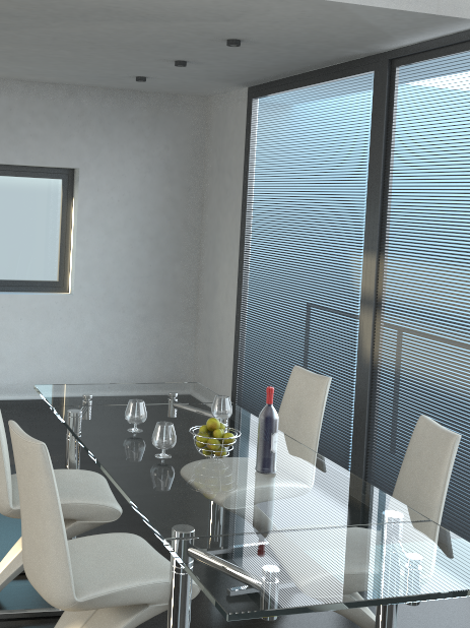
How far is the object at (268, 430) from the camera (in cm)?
343.9
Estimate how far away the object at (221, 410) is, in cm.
413.9
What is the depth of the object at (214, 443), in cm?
358.5
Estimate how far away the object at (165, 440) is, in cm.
358.5
